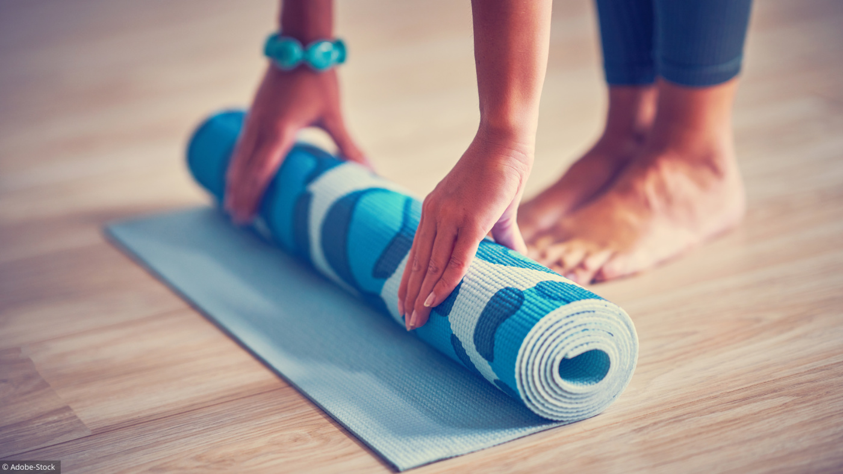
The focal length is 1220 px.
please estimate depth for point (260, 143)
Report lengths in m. About 1.25 m
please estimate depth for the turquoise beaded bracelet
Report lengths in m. About 1.25 m
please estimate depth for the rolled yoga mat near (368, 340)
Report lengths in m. About 1.08 m
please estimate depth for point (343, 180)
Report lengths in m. About 1.17 m
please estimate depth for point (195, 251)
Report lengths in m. About 1.26 m
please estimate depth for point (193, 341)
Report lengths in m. About 1.10 m
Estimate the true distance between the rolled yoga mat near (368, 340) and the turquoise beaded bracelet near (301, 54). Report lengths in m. About 0.34 m
